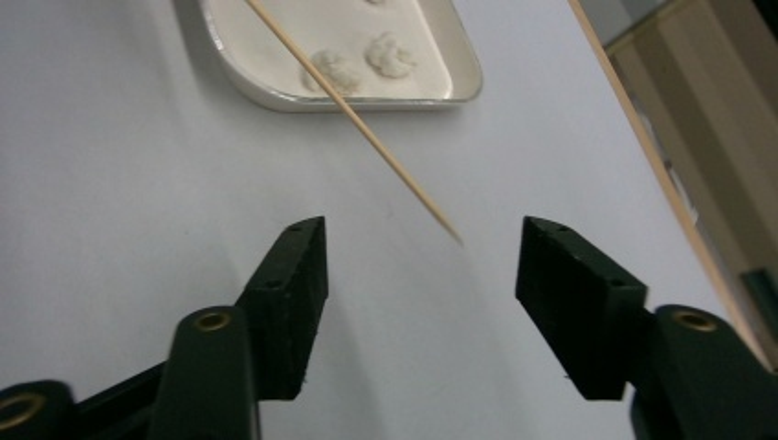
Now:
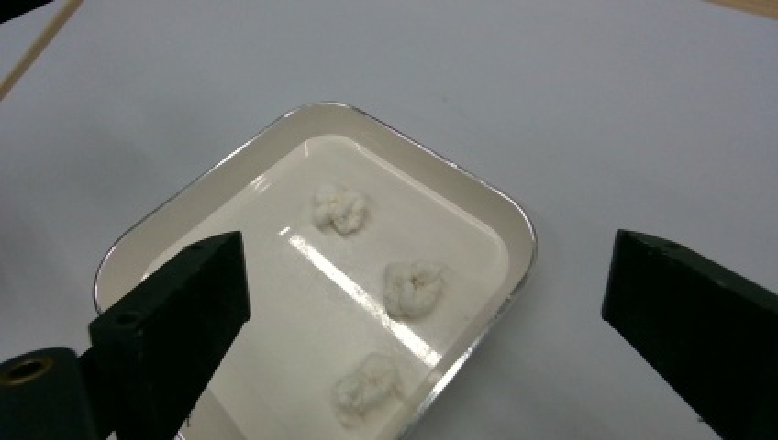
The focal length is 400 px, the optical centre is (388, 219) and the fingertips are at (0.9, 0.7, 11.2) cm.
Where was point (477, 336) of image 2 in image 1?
[429, 101]
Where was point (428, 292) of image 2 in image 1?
[401, 67]
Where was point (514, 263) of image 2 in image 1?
[458, 90]
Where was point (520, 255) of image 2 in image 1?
[464, 88]
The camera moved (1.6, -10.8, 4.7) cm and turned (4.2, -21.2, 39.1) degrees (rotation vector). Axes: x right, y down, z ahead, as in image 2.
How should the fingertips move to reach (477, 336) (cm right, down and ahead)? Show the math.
Match in image 1: (429, 101)
Lens distortion: small
Without the rotation = (429, 101) rotated by (-4.2, 21.2, -39.1) degrees = (494, 74)
Disparity in y = 74 − 336 = -262 px
Pixels from centre = 74 − 219 = -145 px
Depth = (focal length × move down − pixels from centre × move ahead) ÷ disparity = (400 × (-10.8) − (-145) × 4.7) ÷ (-262) = (-4320 − (-681.5)) ÷ (-262) = -3638.5 ÷ (-262) = 13.9 cm
Right of the camera = (x − centre x) × depth ÷ focal length = (477 − 388) × 13.9 ÷ 400 = 3.1 cm
Down from the camera = (y − centre y) × depth ÷ focal length = (336 − 219) × 13.9 ÷ 400 = 4.1 cm
Offset = (right, down, depth) − fingertips = (3.1, 4.1, 13.9) − (0.9, 0.7, 11.2) = (2.2, 3.4, 2.7) cm
If I closed now, would that point be between the fingertips? no
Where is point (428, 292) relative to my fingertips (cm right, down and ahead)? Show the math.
Match in image 1: (401, 67)
Lens distortion: small
Without the rotation = (401, 67) rotated by (-4.2, 21.2, -39.1) degrees = (449, 70)
Disparity in y = 70 − 292 = -222 px
Pixels from centre = 70 − 219 = -149 px
Depth = (focal length × move down − pixels from centre × move ahead) ÷ disparity = (400 × (-10.8) − (-149) × 4.7) ÷ (-222) = (-4320 − (-700.3)) ÷ (-222) = -3619.7 ÷ (-222) = 16.3 cm
Right of the camera = (x − centre x) × depth ÷ focal length = (428 − 388) × 16.3 ÷ 400 = 1.6 cm
Down from the camera = (y − centre y) × depth ÷ focal length = (292 − 219) × 16.3 ÷ 400 = 3.0 cm
Offset = (right, down, depth) − fingertips = (1.6, 3.0, 16.3) − (0.9, 0.7, 11.2) = (0.7, 2.3, 5.1) cm
If I closed now, would that point be between the fingertips? no
